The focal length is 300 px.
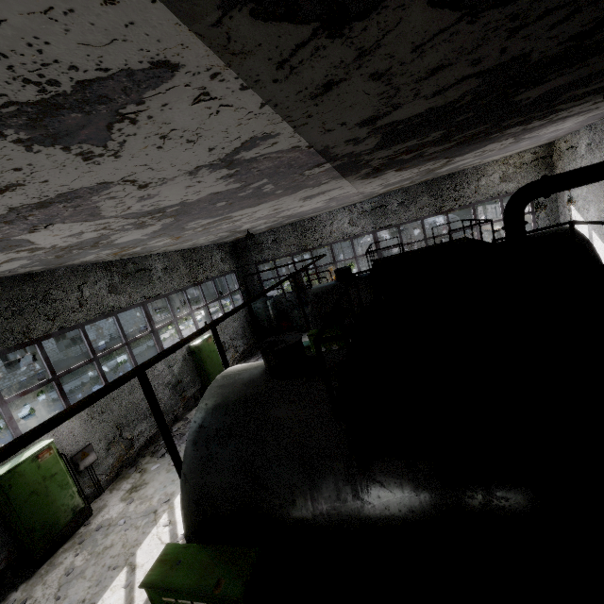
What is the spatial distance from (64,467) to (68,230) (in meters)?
6.75

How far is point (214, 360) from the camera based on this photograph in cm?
1502

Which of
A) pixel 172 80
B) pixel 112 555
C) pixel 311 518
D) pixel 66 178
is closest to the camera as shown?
pixel 172 80

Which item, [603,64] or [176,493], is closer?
[603,64]

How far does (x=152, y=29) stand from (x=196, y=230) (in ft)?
28.7

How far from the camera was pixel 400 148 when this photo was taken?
634cm

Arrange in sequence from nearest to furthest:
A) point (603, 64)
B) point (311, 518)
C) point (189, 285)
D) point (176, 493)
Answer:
point (311, 518) → point (603, 64) → point (176, 493) → point (189, 285)

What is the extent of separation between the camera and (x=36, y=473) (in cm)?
750

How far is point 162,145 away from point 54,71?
1.35 meters

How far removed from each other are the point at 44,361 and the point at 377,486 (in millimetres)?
9719

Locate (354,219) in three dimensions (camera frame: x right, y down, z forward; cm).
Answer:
(311, -491, 1795)

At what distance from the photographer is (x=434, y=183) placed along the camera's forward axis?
16391 millimetres

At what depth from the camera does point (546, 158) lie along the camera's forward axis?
48.8 ft

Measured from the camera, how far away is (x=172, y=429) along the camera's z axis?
11.9 meters

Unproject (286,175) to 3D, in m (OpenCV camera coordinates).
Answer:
(-0.30, -2.42, 5.77)

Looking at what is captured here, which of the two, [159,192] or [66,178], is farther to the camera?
[159,192]

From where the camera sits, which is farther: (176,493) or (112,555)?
(176,493)

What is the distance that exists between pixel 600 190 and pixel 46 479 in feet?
68.8

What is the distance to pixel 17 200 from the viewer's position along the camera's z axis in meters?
3.33

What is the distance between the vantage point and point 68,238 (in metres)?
5.80

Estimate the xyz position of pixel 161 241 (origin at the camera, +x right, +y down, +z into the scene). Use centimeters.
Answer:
(-463, -201, 998)

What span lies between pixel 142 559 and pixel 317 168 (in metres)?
9.14

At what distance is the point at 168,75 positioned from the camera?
2.01m
